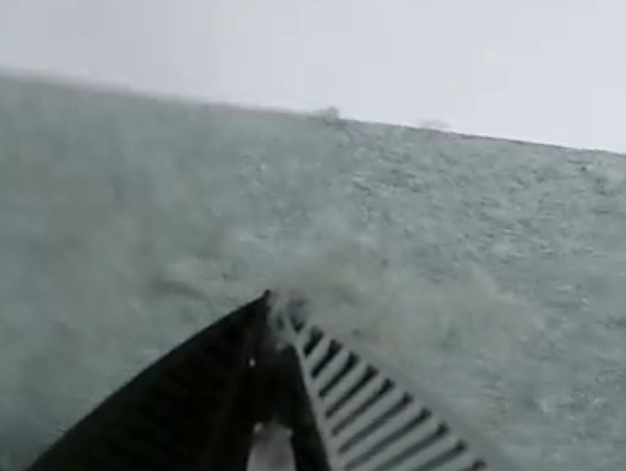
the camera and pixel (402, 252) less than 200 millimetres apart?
nope
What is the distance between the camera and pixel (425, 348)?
About 290 millimetres from the camera.
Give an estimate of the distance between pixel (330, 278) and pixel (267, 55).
Around 167 millimetres, point to point.
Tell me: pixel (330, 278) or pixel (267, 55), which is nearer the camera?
Pretty sure it's pixel (330, 278).
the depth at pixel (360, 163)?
It's about 400 millimetres away.
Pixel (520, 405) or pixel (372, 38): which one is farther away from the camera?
Pixel (372, 38) is more distant.
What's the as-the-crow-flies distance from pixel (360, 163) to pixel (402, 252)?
Roughly 77 millimetres.
